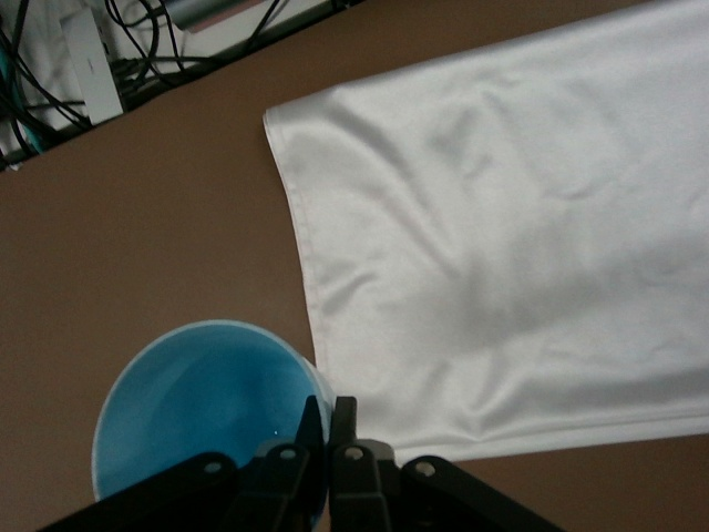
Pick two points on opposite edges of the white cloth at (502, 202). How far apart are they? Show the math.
Real size ≈ 35.3 cm
Endpoints: (485, 48), (530, 451)
Size in the image = √((530 - 485)² + (451 - 48)²) = 406 px
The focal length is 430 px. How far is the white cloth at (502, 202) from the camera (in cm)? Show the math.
Distance = focal length × real size / size in the image = 430 × 35.3 / 406 = 37.4 cm
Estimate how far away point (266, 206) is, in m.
0.413
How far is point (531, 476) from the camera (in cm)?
37.2
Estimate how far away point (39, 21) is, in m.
0.452
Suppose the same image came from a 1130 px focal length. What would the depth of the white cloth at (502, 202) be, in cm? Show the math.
Distance = focal length × real size / size in the image = 1130 × 35.3 / 406 = 98.2 cm
